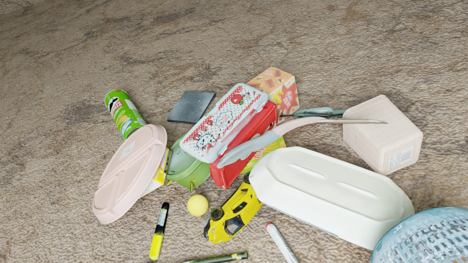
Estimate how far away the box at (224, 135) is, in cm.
66.2
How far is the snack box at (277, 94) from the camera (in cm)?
76.7
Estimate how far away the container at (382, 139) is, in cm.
60.3
